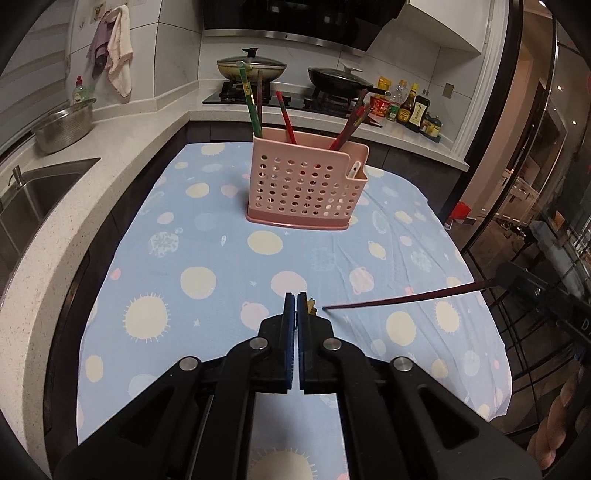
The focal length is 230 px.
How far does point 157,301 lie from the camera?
239mm

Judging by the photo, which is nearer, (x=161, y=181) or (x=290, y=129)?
(x=290, y=129)

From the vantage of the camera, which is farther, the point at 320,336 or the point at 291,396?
the point at 291,396

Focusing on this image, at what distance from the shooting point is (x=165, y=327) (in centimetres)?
22.0

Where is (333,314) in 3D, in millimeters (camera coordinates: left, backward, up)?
(-49, -280, -96)

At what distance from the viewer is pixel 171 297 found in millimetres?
247

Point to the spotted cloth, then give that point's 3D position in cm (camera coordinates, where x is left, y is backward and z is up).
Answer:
(229, 259), at (9.4, -31.0, -2.7)

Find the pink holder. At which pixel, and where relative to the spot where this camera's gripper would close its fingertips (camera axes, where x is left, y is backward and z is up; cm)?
(307,185), offset (-1.7, -19.8, 11.5)

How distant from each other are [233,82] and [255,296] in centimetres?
95.8

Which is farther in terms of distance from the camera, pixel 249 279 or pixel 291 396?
pixel 249 279

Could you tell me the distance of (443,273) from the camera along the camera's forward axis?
376mm

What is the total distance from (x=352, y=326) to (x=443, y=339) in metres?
0.16

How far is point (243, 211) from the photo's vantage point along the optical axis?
1.266 ft

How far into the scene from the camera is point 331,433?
0.17m

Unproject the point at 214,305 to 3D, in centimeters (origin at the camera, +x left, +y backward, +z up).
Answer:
(10.0, -25.6, -8.0)

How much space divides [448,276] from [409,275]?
109 millimetres

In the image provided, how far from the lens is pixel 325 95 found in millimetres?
912

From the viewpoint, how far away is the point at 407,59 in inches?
37.71

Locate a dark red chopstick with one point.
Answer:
(424,297)

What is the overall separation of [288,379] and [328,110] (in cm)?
99.7
